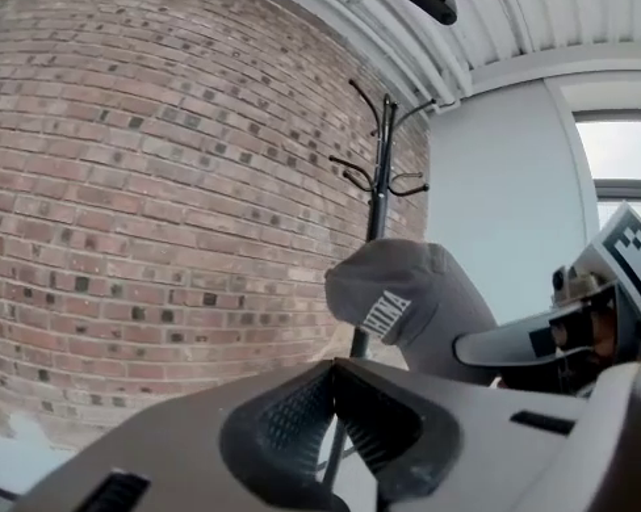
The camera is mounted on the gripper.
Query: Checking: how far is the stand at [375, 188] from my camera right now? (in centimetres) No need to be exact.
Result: ~58 cm
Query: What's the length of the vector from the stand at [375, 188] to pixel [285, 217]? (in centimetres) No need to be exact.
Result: ~34 cm
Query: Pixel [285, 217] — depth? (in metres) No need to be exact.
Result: ~0.73 m
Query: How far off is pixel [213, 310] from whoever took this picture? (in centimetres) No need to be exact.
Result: ~58 cm
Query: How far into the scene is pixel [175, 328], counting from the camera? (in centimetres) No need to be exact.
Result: ~50 cm
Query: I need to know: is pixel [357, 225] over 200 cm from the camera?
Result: no
